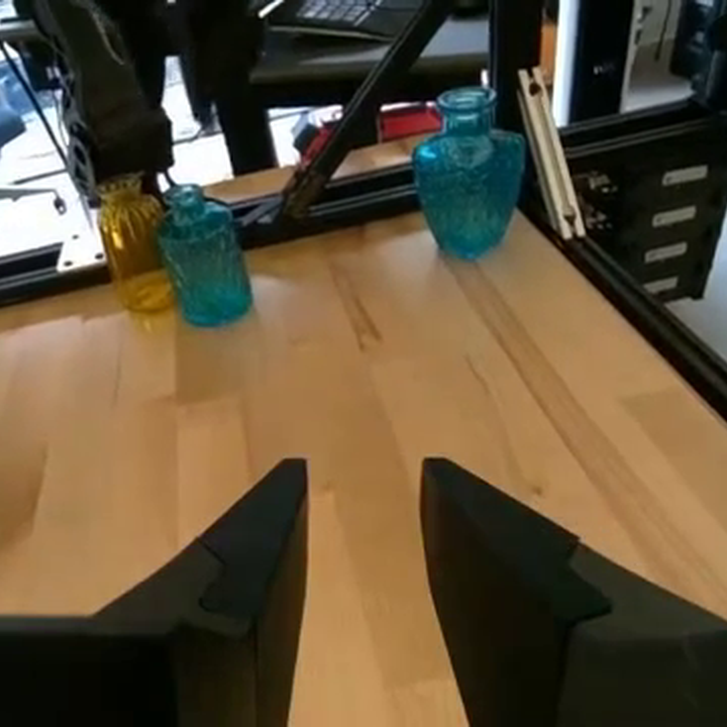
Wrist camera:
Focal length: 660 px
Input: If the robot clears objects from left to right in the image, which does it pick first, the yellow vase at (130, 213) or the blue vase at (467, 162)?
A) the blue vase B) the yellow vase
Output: B)
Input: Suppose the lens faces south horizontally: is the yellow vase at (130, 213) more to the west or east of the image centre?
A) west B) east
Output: B)
